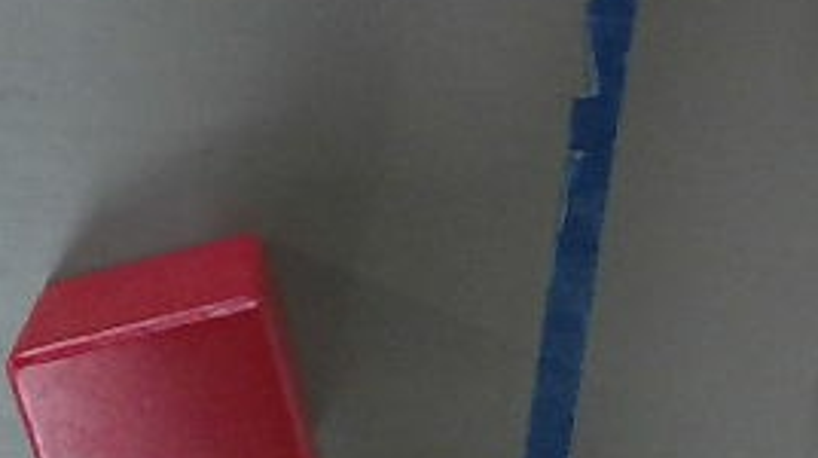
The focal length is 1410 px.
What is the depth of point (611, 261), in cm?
29.8
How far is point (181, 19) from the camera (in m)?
0.28
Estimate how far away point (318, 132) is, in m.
0.29
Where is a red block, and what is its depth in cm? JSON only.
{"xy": [148, 367], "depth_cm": 25.4}
